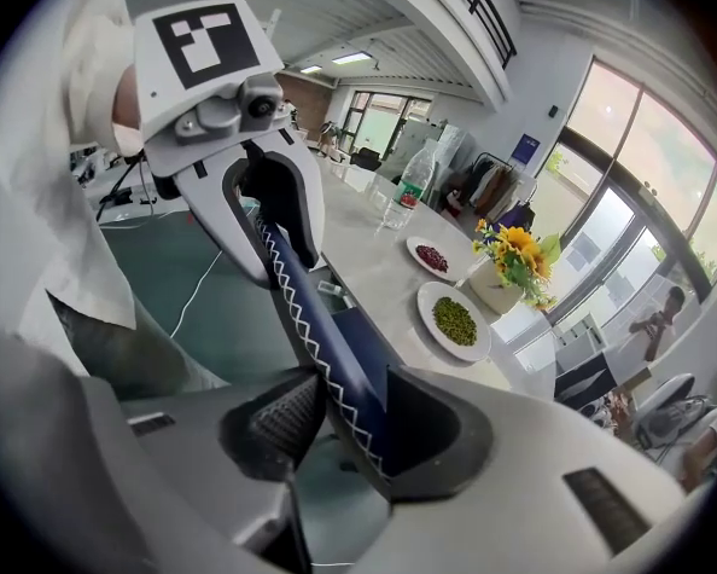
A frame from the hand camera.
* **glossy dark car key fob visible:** nope
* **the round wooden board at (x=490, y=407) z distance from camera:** can't see any round wooden board
